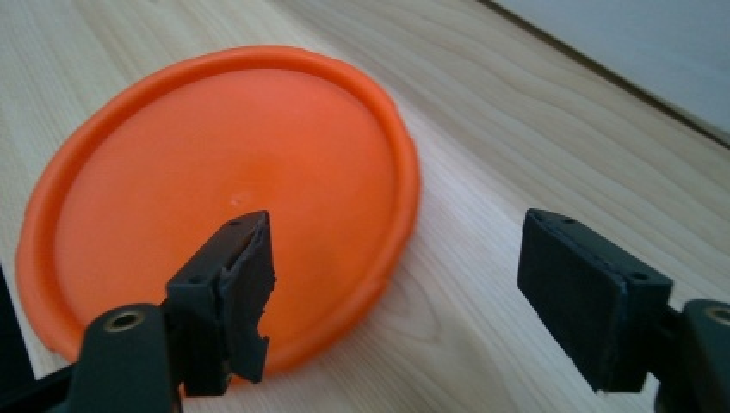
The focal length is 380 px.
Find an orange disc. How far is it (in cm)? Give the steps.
Position in the image: (257, 128)
Edges: (33, 195), (413, 218)
Span in pixels = √((413 - 33)² + (218 - 195)²) = 381 px
True span ≈ 15.5 cm
Depth = focal length × true span / span in pixels = 380 × 15.5 / 381 = 15.5 cm
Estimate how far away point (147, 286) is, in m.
0.131
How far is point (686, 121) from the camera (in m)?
0.163
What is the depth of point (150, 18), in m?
0.229
